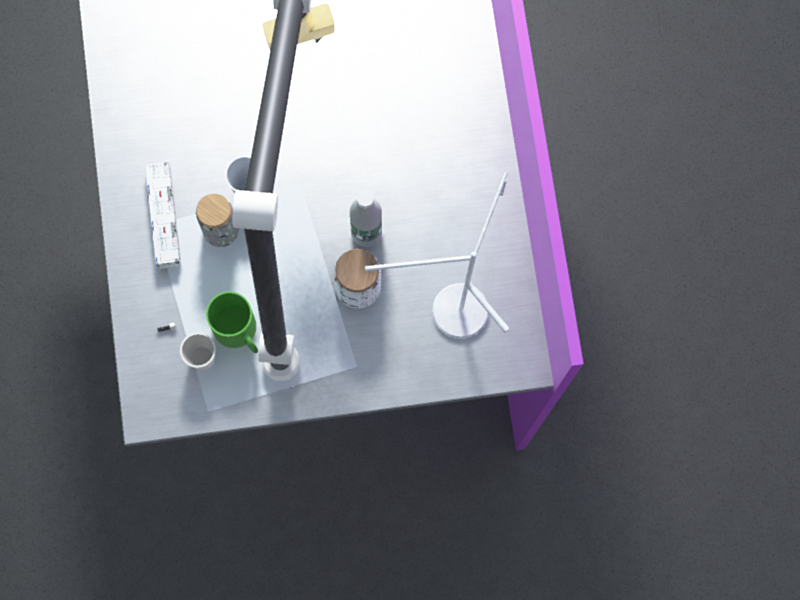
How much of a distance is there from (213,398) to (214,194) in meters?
0.38

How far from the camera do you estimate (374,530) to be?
3783 millimetres

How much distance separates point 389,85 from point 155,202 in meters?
0.51

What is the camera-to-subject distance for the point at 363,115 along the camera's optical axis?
3102 millimetres

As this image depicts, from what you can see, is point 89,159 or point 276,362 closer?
point 276,362

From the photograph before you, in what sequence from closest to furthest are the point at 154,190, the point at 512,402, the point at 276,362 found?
the point at 276,362 < the point at 154,190 < the point at 512,402

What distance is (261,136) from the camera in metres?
2.32

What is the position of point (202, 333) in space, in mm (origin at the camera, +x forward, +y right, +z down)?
(2918, -363, 62)

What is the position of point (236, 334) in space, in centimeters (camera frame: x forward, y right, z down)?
(288.7, -29.7, 6.3)

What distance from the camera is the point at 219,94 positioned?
3.11 meters

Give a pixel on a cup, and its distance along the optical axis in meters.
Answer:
(198, 351), 2.989 meters

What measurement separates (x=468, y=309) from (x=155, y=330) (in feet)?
1.95

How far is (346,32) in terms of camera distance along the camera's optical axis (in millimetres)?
3140

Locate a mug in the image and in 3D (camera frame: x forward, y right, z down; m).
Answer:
(232, 320), at (3.003, -0.317, 0.039)

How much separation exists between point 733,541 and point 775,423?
0.31 m

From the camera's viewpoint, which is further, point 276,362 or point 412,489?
point 412,489

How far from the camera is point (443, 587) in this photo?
12.322ft

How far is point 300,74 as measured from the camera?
3.12 metres

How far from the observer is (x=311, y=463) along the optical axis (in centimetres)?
381.6
